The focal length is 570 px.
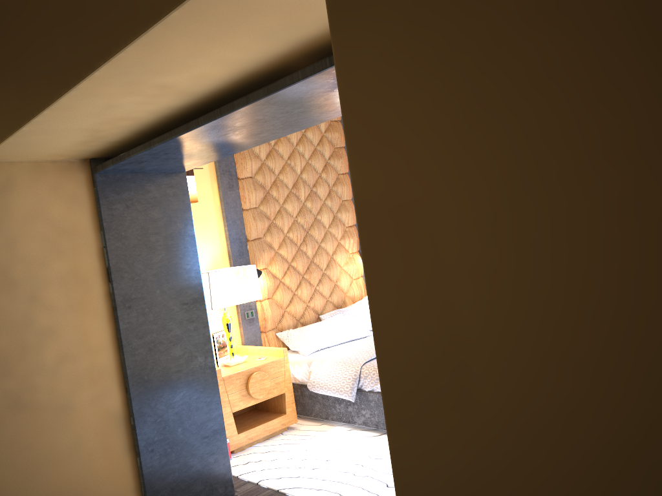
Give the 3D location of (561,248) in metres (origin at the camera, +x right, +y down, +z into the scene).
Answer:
(0.34, -0.02, 0.84)

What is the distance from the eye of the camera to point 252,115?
2.37 metres

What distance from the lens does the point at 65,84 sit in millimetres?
2008

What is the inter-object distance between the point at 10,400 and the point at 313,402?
2533 mm

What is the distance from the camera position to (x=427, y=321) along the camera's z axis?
103cm

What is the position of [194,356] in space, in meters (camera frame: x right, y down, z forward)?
(-0.86, 0.60, 3.59)

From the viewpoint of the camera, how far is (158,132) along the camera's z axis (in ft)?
9.30

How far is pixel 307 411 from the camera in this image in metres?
4.97

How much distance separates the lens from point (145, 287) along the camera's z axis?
3393 millimetres

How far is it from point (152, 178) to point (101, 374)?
46.7 inches

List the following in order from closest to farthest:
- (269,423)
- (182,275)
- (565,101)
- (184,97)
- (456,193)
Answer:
(565,101) → (456,193) → (184,97) → (182,275) → (269,423)

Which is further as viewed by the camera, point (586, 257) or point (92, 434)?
point (92, 434)

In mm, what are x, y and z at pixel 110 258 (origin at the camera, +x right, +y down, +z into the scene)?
(-1256, -12, 3260)

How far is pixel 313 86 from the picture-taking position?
6.76ft

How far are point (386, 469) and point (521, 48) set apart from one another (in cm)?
336

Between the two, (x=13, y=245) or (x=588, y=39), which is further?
(x=13, y=245)

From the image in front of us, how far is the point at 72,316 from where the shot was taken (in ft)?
10.3

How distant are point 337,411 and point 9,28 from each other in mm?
3498

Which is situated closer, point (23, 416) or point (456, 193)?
point (456, 193)

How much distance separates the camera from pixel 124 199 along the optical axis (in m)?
3.34

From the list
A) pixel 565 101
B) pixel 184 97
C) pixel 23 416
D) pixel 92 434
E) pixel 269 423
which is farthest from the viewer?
pixel 269 423

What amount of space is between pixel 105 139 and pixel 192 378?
154 cm

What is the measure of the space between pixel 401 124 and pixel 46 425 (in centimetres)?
279
